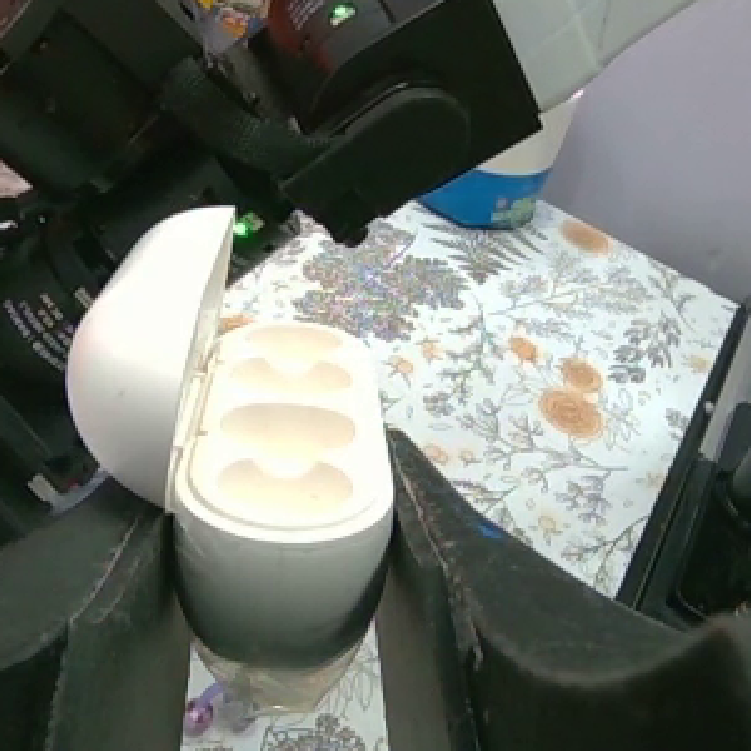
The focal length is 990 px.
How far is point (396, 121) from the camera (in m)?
0.267
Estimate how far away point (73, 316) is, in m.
0.313
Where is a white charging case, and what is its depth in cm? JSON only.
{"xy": [249, 431], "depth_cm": 11.1}
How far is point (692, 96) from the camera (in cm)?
73.7
